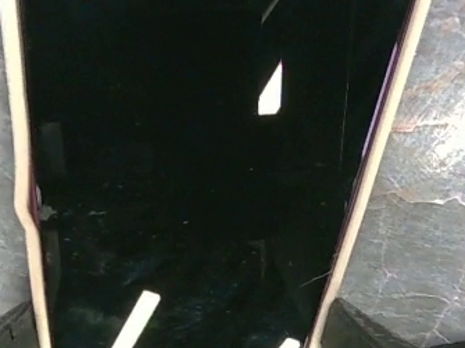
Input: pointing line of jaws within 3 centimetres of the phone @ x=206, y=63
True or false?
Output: false
